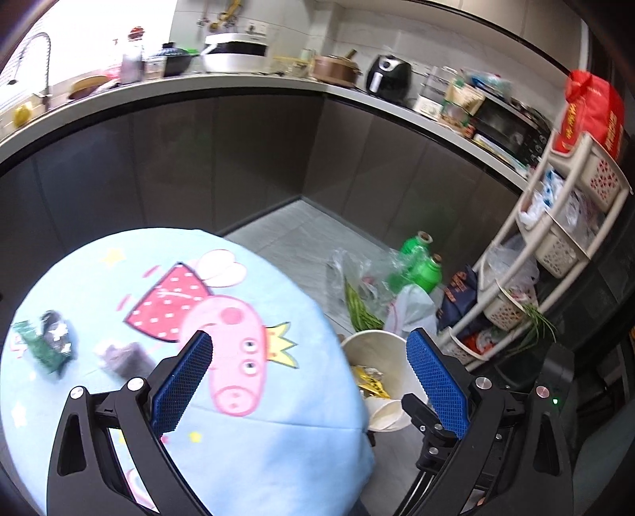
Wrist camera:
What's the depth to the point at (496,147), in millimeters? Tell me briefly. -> Measured from the camera, the point at (496,147) is 851 mm away.
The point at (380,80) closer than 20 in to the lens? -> No.
